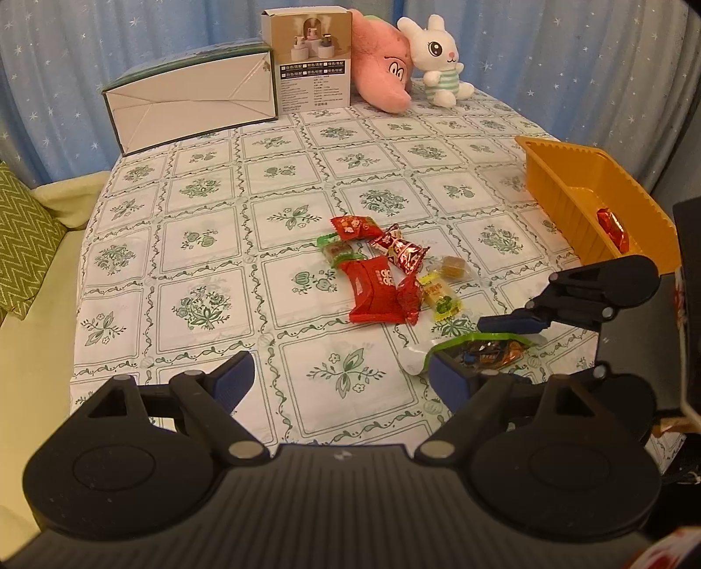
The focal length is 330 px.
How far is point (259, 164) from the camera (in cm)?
39.9
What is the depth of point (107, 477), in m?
0.042
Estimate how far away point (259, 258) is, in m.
0.301
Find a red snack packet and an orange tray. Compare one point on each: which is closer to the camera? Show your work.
Red snack packet: at (371, 279), depth ≈ 25.7 cm
Orange tray: at (573, 180), depth ≈ 40.3 cm
Compare the depths: 25.7 < 40.3
Closer to the camera: red snack packet
